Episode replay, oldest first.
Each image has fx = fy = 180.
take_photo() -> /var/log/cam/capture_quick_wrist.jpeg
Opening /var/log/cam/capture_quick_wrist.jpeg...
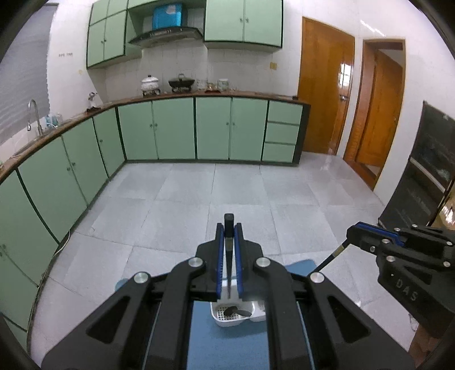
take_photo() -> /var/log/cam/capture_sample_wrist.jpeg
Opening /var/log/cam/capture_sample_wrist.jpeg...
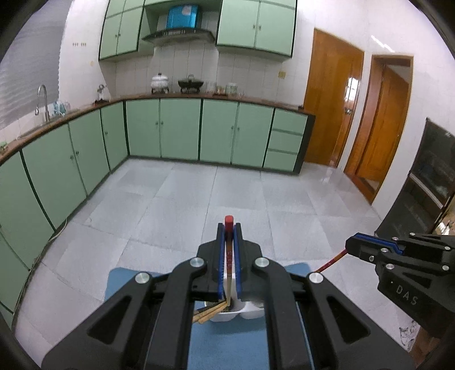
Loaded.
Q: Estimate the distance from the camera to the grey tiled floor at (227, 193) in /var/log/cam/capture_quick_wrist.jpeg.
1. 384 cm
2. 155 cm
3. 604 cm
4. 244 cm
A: 2.
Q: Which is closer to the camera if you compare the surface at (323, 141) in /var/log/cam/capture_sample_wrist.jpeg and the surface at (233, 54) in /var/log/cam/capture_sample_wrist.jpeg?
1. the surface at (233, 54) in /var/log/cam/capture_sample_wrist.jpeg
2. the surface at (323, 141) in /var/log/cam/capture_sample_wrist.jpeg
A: 1.
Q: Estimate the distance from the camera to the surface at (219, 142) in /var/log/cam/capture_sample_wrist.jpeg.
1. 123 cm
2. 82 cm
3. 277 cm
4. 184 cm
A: 4.
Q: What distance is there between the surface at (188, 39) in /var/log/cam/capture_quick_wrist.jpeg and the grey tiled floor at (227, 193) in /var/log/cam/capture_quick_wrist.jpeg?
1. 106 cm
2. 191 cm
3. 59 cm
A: 2.
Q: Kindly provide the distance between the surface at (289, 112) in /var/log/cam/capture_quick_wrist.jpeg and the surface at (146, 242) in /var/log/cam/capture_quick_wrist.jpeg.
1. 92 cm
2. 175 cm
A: 2.
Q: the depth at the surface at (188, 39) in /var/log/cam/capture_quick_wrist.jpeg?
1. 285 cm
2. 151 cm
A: 2.
